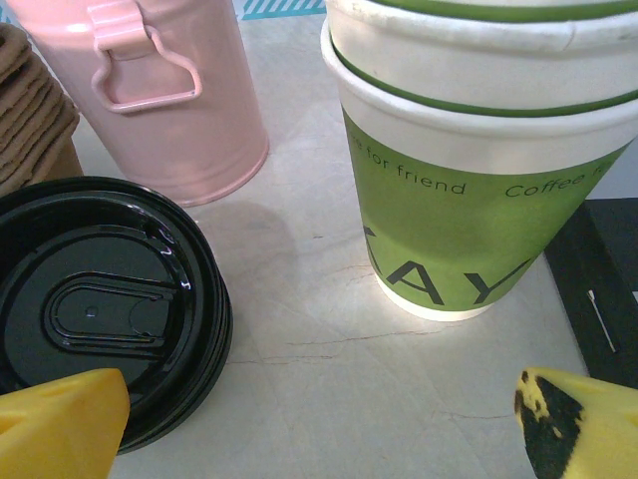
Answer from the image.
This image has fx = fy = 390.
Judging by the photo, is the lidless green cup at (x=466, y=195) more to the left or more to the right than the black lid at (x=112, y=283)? right
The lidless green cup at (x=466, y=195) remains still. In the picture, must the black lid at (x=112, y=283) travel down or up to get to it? up
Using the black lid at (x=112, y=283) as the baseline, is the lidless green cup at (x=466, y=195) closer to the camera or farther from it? closer
